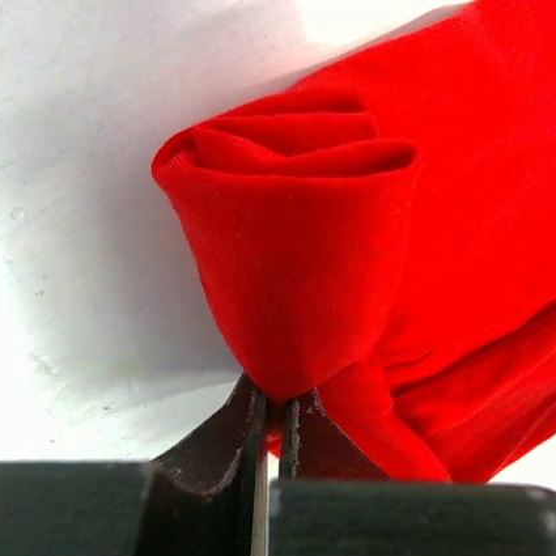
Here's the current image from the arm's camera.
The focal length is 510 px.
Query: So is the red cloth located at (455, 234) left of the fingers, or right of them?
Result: Right.
